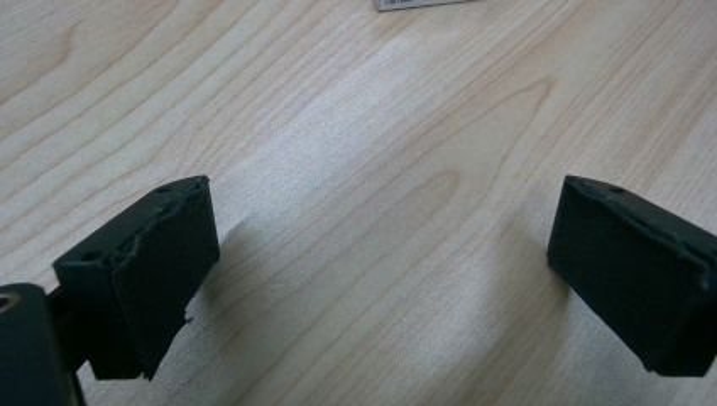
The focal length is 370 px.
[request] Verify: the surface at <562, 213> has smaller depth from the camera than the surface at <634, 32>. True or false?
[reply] true
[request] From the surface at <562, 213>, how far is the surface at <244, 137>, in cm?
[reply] ~9.0 cm
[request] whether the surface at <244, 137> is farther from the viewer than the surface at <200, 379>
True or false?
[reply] true
